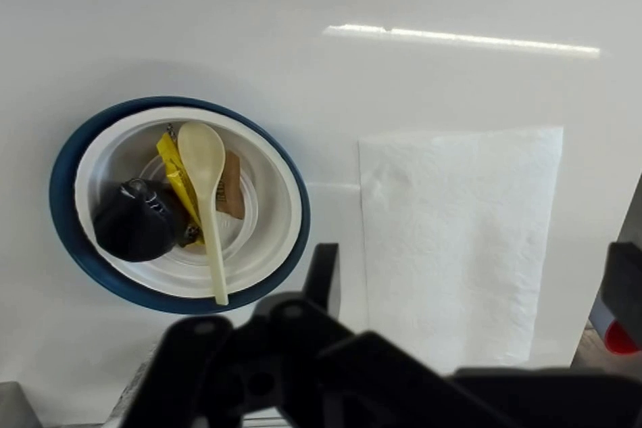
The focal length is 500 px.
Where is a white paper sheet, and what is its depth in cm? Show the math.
Location: (459, 220)
Edges: (365, 255), (546, 248)
Size in the image = sqrt((546 - 365)^2 + (255 - 248)^2) = 181 px
Physical size: about 18.1 cm
Depth = focal length * physical size / size in the image = 500 * 18.1 / 181 = 50.0 cm
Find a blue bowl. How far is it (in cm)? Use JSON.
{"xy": [65, 201], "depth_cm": 34.4}
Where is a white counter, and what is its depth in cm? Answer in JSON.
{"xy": [251, 32], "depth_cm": 36.7}
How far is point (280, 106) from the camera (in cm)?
39.4
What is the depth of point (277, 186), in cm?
36.9
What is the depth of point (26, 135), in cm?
37.8
